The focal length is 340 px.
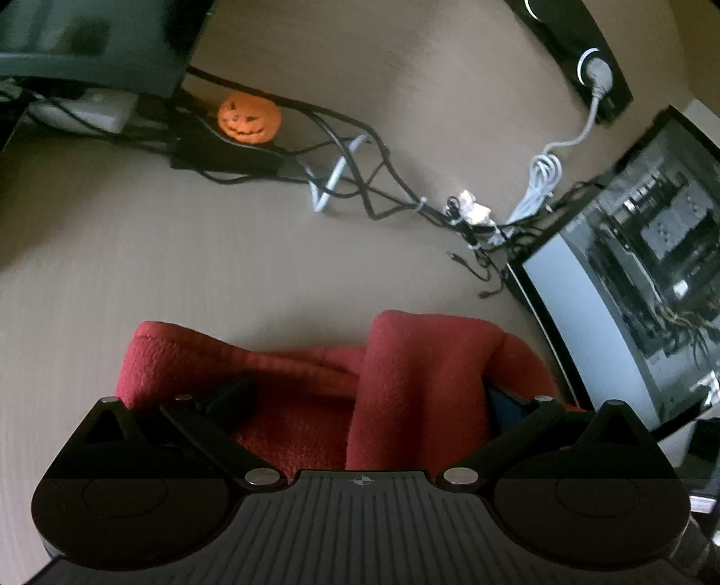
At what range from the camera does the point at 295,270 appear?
25.0 cm

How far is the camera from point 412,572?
0.120 ft

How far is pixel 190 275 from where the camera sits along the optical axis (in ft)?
0.635

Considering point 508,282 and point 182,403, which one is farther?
point 508,282

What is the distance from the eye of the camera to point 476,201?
0.471 meters

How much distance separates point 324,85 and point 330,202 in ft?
0.410

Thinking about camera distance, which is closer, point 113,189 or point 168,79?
point 168,79

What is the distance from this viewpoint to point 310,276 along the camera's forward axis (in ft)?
0.837

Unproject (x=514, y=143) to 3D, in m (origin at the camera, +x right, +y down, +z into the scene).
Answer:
(0.212, -0.218, 0.391)

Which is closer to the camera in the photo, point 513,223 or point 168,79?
point 168,79

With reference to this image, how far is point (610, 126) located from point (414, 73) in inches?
14.28

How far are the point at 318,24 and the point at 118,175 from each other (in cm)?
21.9

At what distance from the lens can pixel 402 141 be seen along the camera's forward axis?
0.362 m

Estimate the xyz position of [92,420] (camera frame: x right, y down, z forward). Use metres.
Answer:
(-0.074, 0.033, 0.065)

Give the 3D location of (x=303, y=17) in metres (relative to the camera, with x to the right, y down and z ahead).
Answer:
(-0.052, -0.256, 0.218)

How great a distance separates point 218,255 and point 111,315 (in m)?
0.088

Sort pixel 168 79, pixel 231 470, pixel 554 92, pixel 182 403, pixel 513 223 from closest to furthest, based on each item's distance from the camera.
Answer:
1. pixel 231 470
2. pixel 182 403
3. pixel 168 79
4. pixel 554 92
5. pixel 513 223

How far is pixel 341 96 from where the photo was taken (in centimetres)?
29.9

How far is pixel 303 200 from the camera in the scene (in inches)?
12.18

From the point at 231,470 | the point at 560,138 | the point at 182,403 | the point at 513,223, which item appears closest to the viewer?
the point at 231,470

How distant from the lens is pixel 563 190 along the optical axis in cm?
46.3

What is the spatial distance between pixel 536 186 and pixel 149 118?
1.691ft

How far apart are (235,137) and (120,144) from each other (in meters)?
0.108
